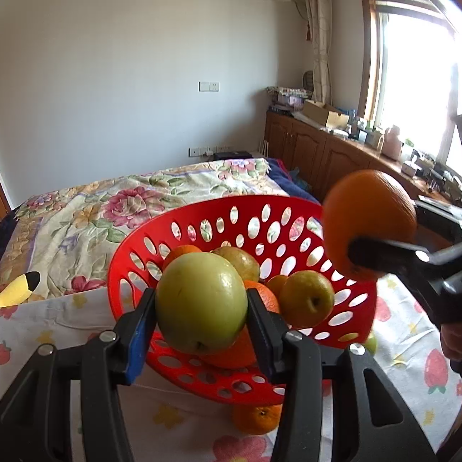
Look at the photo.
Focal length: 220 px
### At what distance from the camera does the pale apple located at column 201, row 301 appear?
A: 1.8 inches B: 3.6 inches
B: 3.6 inches

### How wide is the pale apple located at column 201, row 301 where the fingers would close on it?
A: 2.9 inches B: 1.7 inches C: 8.3 inches D: 4.9 inches
B: 1.7 inches

### Of the red basket located at column 209, row 225 and the cloth located at column 173, row 425, which is a longer way from the camera?
A: the cloth B: the red basket
B: the red basket

